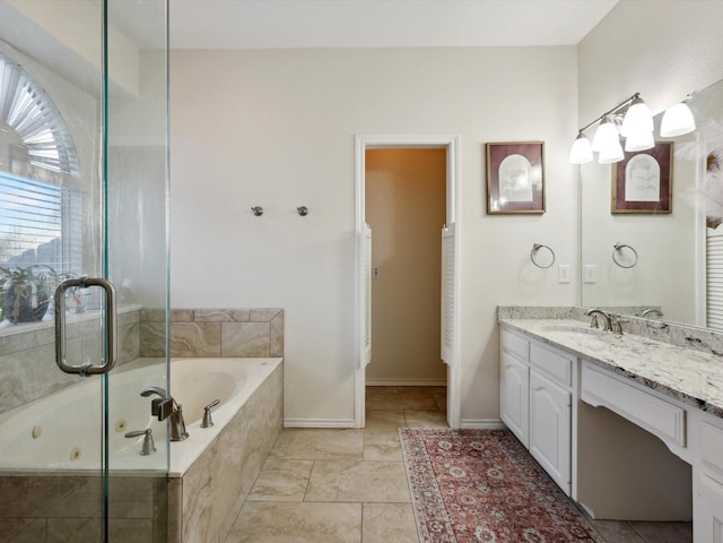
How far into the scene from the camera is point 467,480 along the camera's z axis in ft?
6.57

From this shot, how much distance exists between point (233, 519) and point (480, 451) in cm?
148

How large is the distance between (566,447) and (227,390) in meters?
1.96

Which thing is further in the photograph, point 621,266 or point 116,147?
point 621,266

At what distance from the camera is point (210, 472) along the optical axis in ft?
4.77

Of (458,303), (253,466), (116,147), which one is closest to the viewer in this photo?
(116,147)

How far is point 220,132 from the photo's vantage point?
105 inches

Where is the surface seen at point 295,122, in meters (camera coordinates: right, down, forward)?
(-0.48, -1.08, 2.67)

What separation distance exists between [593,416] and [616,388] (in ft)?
1.03

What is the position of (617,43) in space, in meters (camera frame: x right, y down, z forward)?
(1.56, -1.39, 2.25)

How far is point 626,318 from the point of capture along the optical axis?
6.95 feet

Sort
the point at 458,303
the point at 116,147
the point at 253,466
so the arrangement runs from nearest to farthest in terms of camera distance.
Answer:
1. the point at 116,147
2. the point at 253,466
3. the point at 458,303

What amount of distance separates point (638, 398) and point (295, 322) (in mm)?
2016

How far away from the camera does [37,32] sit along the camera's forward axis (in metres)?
1.62

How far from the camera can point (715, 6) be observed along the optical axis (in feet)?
5.38

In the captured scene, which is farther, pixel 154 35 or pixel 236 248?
pixel 236 248

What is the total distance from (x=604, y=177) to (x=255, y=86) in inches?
96.0

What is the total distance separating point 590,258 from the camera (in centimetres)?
248

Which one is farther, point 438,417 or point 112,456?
point 438,417

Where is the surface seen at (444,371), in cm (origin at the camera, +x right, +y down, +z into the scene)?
(83, 100, 368)

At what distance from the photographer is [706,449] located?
1.07m

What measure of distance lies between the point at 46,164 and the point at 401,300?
2.94 m

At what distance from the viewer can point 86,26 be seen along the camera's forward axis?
1.41 meters
